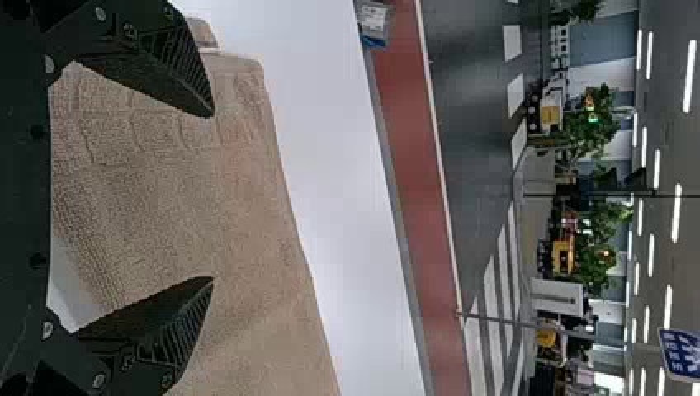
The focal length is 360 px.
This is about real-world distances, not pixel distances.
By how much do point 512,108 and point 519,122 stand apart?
74.6 centimetres

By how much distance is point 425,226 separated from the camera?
2.816 metres

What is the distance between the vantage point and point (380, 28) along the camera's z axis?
75.95 inches

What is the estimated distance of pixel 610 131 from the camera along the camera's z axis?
7.949m

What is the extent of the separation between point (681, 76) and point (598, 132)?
162.1 centimetres

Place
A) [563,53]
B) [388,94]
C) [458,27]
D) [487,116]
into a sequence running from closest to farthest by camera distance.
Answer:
[388,94] → [458,27] → [487,116] → [563,53]

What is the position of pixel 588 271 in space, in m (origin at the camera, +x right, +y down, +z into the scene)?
(6.261, 1.970, 9.305)

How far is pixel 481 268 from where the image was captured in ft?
14.385

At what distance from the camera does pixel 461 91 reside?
3.701 m

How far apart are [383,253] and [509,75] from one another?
6675mm

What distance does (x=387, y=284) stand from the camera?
52.8cm

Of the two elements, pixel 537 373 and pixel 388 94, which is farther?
pixel 537 373

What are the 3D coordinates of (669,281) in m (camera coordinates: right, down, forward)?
(6.758, 1.797, 7.490)

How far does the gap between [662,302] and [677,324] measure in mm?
1177

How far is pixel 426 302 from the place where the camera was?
9.282 feet

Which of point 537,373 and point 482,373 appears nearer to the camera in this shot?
point 482,373

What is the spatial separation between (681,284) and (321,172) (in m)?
9.104

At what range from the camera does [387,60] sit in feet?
7.480

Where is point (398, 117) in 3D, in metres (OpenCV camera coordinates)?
(0.328, -0.532, 2.417)

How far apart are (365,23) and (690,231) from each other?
749.2 cm

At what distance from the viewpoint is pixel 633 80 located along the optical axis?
490.29 inches

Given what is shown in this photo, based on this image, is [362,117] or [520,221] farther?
[520,221]

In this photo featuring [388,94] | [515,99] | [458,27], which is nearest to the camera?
[388,94]
